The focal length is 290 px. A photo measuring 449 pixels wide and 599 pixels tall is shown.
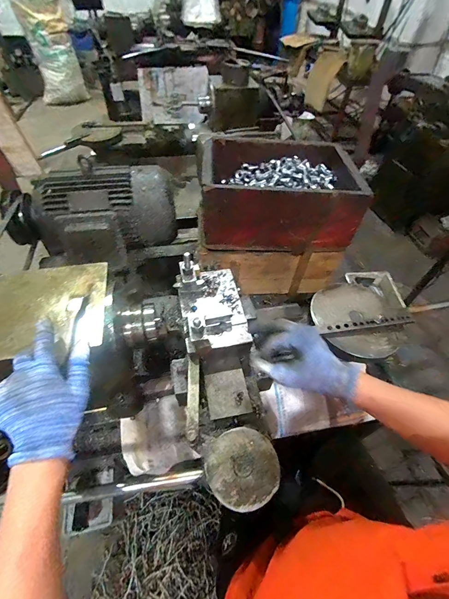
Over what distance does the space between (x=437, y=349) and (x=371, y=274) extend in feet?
3.882

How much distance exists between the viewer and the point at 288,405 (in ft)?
1.985

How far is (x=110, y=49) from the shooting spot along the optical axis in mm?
2099

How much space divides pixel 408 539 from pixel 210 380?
0.311 meters

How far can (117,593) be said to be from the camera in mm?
917

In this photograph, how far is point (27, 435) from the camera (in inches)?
11.46

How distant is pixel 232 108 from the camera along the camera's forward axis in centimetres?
113.7

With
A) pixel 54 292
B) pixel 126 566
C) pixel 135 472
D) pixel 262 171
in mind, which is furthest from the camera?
pixel 126 566

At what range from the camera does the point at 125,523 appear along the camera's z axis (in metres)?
1.013

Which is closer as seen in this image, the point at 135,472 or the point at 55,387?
the point at 55,387

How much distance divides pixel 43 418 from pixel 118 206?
475 millimetres

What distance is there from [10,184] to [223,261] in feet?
2.074

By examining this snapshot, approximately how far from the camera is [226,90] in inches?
42.86

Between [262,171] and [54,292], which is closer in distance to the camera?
[54,292]

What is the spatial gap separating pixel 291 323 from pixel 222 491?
0.241 metres

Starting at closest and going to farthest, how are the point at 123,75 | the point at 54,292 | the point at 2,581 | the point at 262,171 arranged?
the point at 2,581
the point at 54,292
the point at 262,171
the point at 123,75

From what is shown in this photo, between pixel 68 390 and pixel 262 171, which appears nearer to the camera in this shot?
pixel 68 390

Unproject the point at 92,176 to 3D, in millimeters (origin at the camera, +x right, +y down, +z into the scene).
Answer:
(-296, -275, 644)

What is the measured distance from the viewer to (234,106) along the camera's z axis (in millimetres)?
1131

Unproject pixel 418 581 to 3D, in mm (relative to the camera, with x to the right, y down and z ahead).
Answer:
(134, 194, 198)

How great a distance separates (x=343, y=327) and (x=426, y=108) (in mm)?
2128

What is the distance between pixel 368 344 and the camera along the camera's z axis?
56.9 cm

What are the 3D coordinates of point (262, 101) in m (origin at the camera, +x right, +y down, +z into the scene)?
(0.148, -0.773, 1.120)
